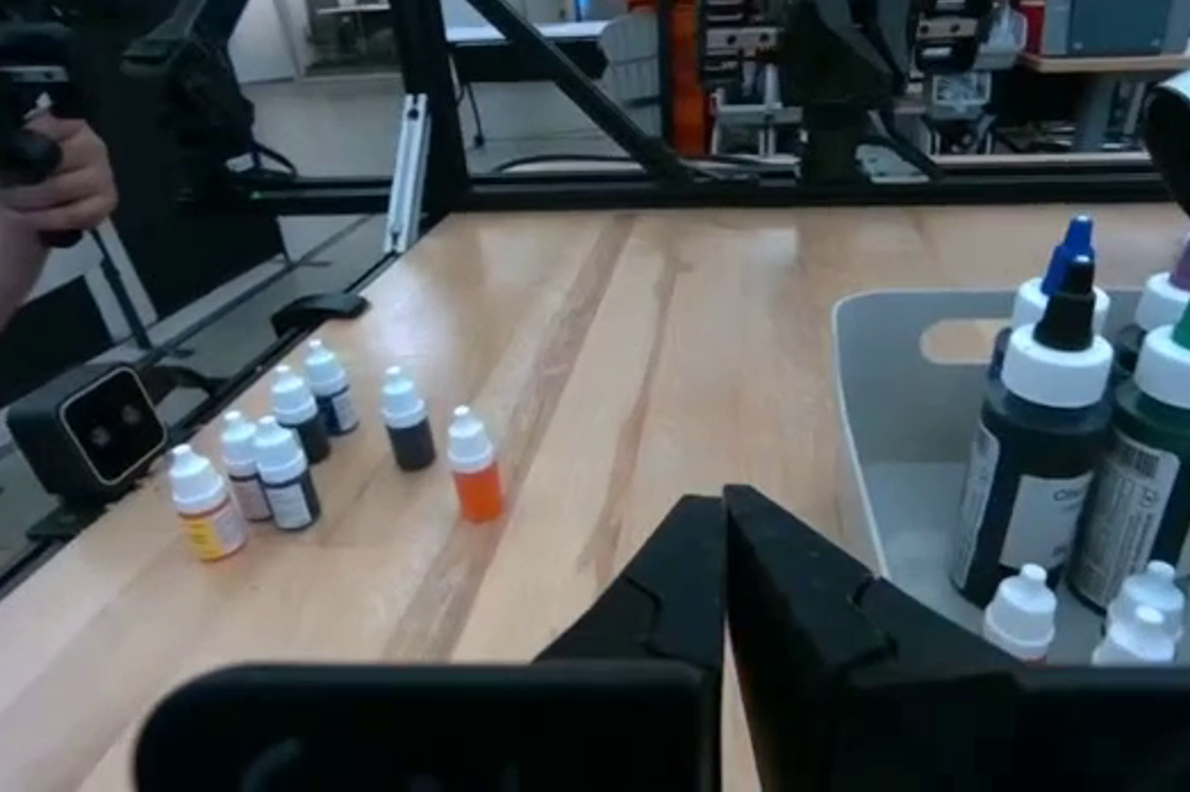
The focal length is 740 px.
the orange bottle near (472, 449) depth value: 29.4 centimeters
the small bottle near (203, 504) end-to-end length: 4.7 centimeters
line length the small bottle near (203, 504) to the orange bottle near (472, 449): 10.4 centimeters
